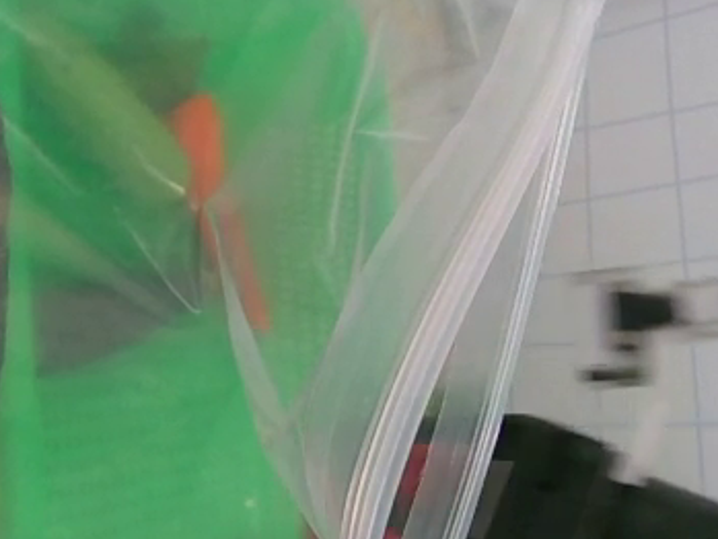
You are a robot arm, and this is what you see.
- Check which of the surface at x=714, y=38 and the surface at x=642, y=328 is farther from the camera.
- The surface at x=714, y=38 is the more distant one.
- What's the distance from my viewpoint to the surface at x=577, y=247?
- It's roughly 0.797 metres from the lens.
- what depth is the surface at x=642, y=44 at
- 0.795 metres.
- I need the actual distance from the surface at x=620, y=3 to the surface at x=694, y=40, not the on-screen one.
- About 0.086 metres.
